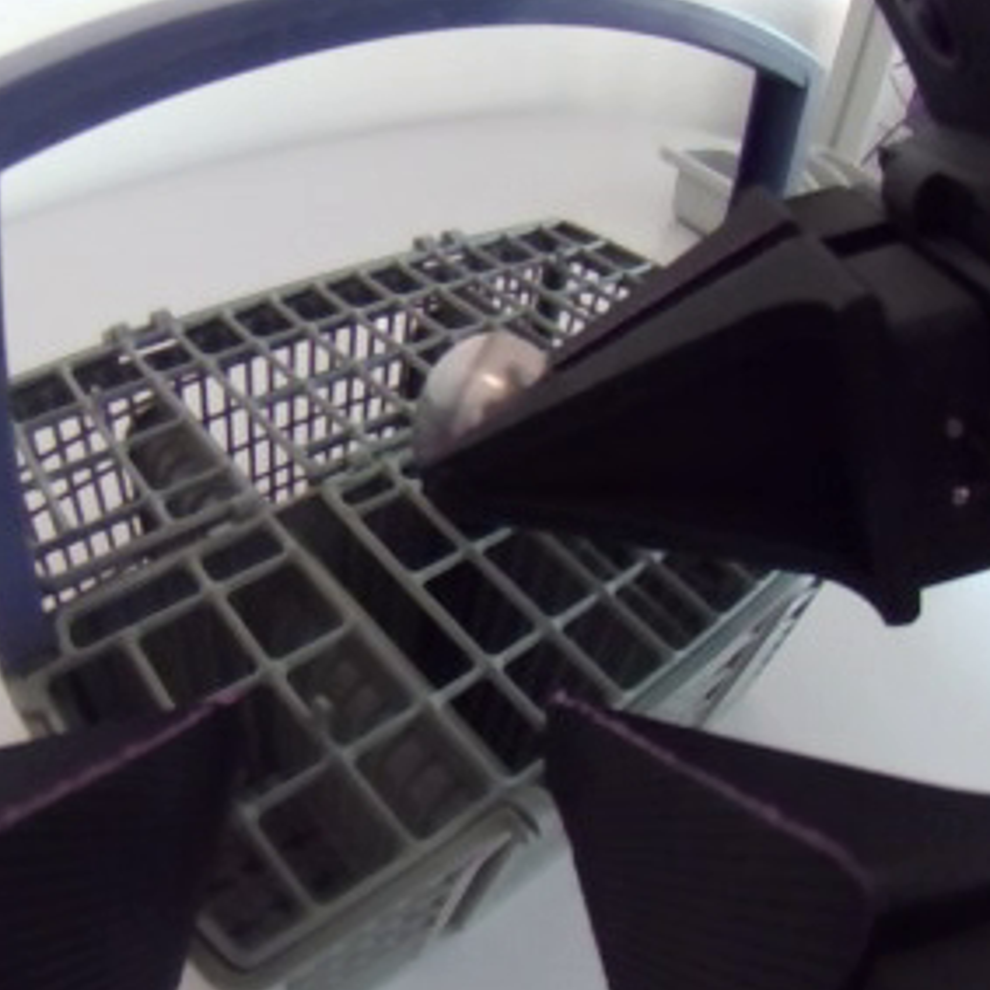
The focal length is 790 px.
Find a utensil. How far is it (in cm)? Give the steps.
Pixel: (474, 376)
Opposite edges: (416, 426), (526, 339)
Apparent size = sqrt((526 - 416)**2 + (426 - 339)**2) = 140 px
Physical size ~ 2.7 cm
Depth = focal length * physical size / apparent size = 790 * 2.7 / 140 = 15.2 cm
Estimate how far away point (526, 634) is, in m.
0.137
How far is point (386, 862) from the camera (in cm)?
10.8
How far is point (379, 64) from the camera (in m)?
0.633
